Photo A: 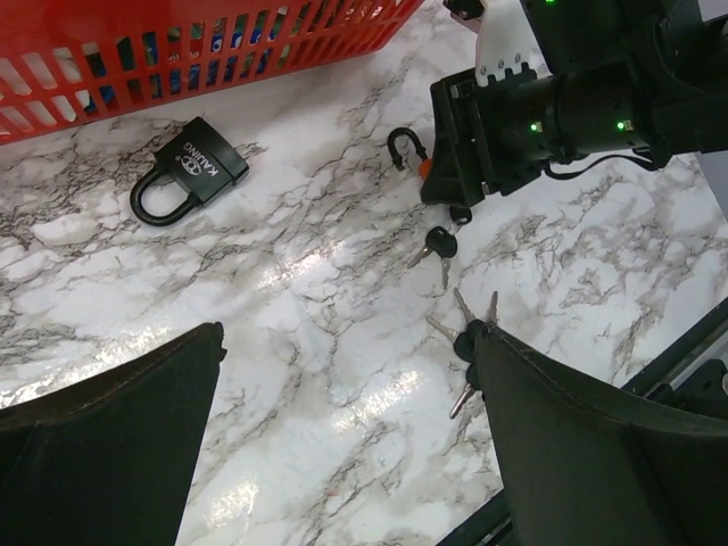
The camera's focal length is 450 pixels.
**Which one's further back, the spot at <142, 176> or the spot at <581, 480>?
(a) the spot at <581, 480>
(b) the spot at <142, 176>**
(b)

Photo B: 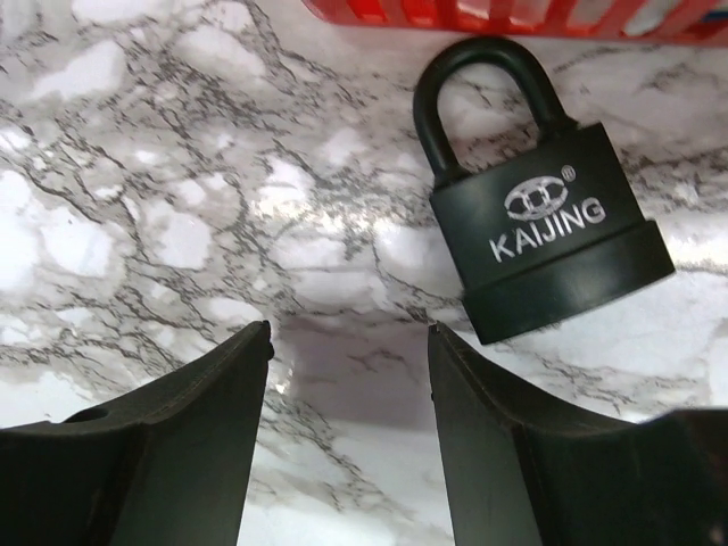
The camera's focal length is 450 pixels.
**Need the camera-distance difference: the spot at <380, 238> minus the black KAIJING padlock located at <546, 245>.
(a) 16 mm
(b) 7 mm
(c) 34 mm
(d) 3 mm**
(c)

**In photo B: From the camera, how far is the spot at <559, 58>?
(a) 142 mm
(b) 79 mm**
(a)

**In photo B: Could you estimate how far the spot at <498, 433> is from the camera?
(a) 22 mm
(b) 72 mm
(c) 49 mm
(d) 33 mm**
(b)

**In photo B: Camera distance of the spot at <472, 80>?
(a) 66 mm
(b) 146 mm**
(b)

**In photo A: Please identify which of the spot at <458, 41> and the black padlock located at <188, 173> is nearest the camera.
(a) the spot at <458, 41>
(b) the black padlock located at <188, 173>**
(b)

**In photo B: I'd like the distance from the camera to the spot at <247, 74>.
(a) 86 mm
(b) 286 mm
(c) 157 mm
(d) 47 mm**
(c)

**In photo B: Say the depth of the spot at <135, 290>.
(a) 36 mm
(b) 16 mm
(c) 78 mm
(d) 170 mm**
(d)

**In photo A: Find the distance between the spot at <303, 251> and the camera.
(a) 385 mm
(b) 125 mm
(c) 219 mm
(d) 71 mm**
(a)

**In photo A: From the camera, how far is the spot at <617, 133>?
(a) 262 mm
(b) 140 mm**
(a)

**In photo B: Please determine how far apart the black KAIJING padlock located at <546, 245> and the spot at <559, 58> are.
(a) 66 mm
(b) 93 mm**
(a)

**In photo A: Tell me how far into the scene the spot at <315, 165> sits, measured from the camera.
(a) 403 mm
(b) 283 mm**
(a)

